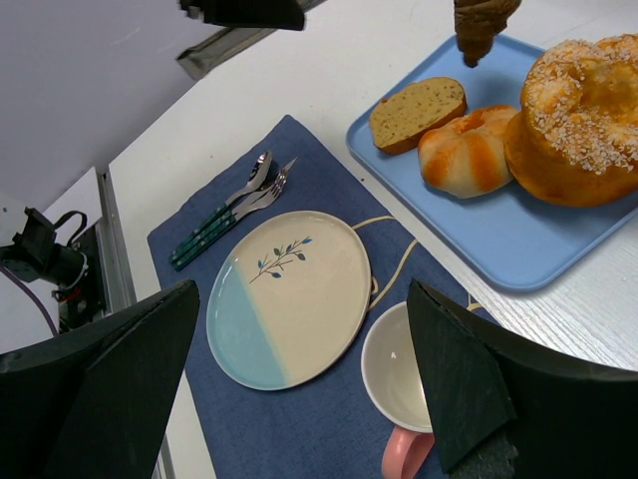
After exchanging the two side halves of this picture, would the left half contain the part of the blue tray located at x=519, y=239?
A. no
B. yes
B

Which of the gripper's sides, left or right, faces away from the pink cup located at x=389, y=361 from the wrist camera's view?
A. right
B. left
B

